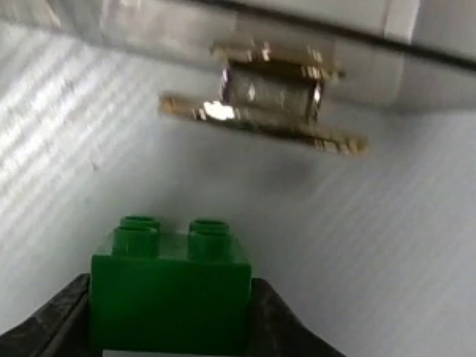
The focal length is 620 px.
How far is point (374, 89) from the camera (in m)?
0.124
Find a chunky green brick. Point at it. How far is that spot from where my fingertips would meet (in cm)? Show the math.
Where the fingertips would meet: pixel (173, 292), depth ≈ 14.9 cm
Chunky green brick: pixel (170, 294), depth ≈ 11.9 cm
Forward = object depth − fingertip depth = 11.9 − 14.9 = -3.0 cm
Right of the fingertips ≈ 0.0 cm
Down from the fingertips ≈ -0.3 cm
Distance = √(forward² + right² + down²) = √((-3.0)² + 0.0² + (-0.3)²) = 3.0 cm
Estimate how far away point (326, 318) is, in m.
0.158
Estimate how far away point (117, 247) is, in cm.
12.1
